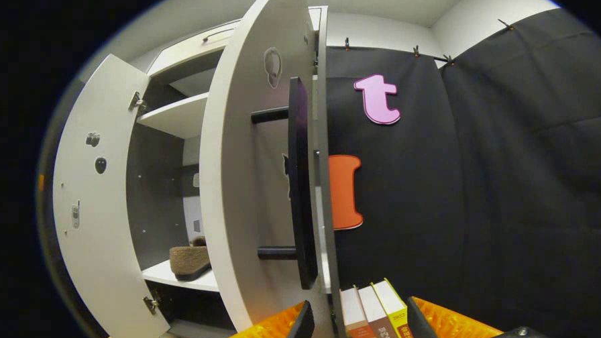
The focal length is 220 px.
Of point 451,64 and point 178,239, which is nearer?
point 178,239

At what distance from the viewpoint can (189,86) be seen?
2.042 ft

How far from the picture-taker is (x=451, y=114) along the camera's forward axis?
0.79 metres

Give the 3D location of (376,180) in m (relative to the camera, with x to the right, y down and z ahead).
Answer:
(0.276, 0.045, 0.746)

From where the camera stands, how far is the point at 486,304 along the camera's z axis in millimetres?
440

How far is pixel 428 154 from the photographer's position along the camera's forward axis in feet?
2.45

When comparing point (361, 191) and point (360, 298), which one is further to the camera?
point (361, 191)

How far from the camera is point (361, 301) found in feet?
1.23

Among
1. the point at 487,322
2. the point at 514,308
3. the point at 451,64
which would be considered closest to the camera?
the point at 514,308

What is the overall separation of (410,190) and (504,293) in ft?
2.05

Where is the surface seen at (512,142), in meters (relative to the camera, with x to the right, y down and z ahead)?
(0.737, -0.157, 0.492)

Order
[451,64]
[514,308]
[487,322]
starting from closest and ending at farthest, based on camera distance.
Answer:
[514,308] → [487,322] → [451,64]

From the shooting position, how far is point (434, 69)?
86.0 cm

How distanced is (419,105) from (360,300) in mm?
874

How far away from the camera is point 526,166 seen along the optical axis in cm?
42.4

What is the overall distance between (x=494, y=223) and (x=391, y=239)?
1.396 ft

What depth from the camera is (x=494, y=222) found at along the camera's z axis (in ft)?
1.74

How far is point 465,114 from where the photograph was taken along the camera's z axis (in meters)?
0.73

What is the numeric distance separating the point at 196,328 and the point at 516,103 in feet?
4.49

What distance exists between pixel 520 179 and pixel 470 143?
0.990ft

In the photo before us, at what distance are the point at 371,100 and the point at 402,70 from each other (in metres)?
0.30

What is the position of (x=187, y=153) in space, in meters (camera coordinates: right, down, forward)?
(-0.426, -0.082, 0.726)

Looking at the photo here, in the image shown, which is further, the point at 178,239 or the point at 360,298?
the point at 178,239
